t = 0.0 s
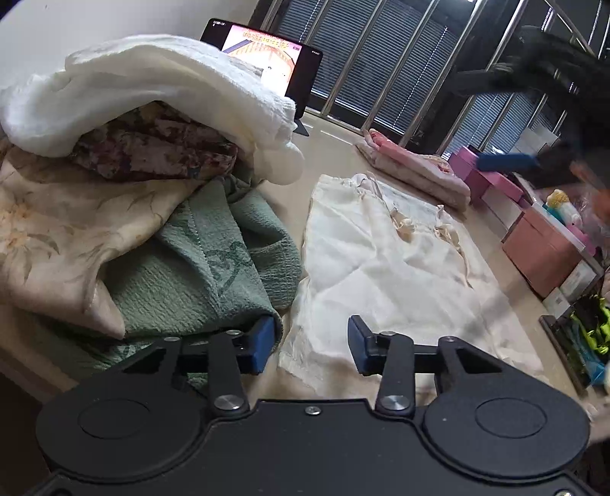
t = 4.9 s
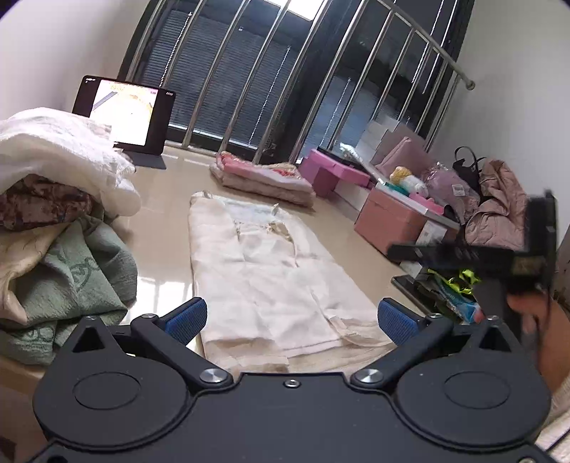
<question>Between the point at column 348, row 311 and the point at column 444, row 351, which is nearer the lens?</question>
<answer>the point at column 444, row 351</answer>
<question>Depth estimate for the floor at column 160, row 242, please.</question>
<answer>31.6 cm</answer>
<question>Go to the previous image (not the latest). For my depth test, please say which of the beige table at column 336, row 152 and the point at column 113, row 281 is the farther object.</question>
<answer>the beige table at column 336, row 152</answer>
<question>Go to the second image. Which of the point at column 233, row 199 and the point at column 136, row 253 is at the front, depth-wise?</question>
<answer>the point at column 136, row 253</answer>
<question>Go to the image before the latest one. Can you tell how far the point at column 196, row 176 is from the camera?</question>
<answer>18.4 cm</answer>
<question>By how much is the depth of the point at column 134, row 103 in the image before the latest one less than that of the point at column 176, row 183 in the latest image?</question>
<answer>38.6 cm</answer>
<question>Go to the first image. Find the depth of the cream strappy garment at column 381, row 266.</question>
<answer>27.2 cm</answer>
